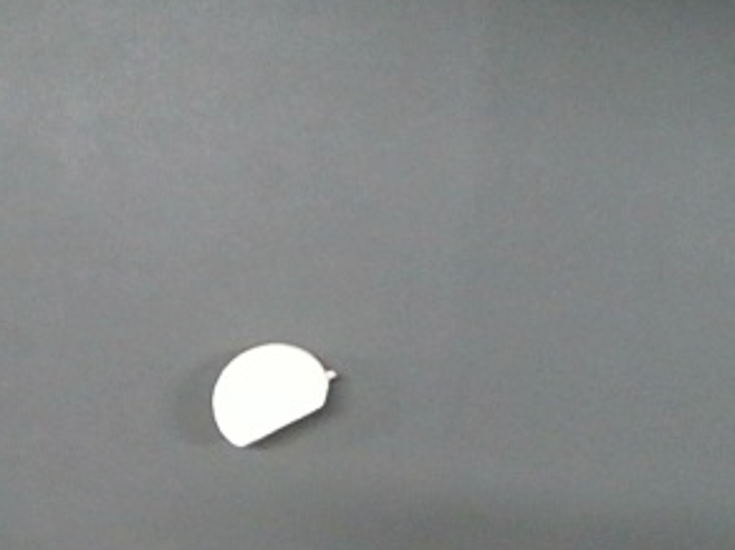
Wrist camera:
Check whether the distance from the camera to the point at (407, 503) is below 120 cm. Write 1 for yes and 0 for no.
1
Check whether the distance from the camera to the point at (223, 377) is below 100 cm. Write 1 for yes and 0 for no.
1
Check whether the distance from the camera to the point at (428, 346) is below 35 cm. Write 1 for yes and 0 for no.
0
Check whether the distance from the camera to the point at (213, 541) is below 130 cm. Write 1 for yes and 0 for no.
1
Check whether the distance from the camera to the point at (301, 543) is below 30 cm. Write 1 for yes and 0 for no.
0
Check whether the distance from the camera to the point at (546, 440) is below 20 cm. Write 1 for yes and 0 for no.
0
